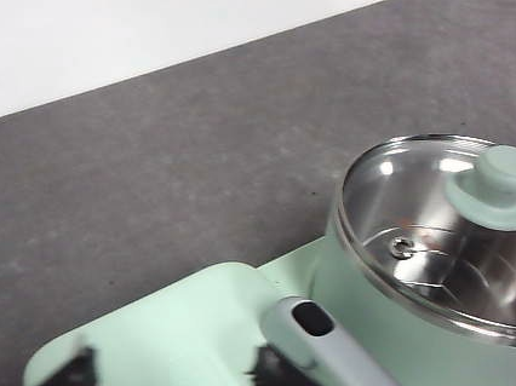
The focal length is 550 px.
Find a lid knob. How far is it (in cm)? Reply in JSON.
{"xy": [493, 195], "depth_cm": 29.2}
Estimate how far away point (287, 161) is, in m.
0.584
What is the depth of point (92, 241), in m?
0.502
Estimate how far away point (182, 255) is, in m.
0.487
